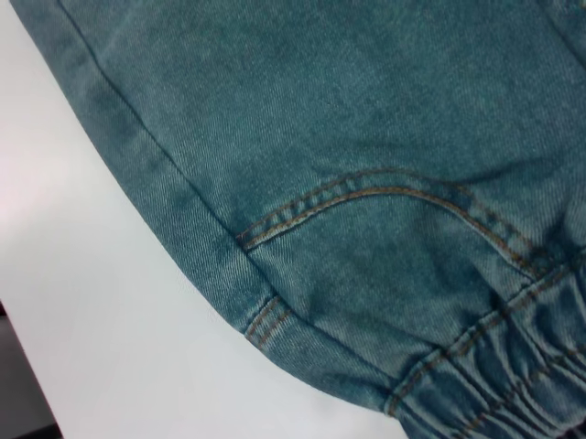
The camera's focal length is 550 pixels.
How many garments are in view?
Just one.

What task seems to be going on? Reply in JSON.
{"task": "handling or folding a denim garment", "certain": false}

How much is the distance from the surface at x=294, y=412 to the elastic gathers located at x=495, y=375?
around 7.8 centimetres

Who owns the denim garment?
Can't tell from the photo.

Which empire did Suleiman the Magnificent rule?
The Ottoman Empire.

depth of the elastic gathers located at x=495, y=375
around 19.6 centimetres

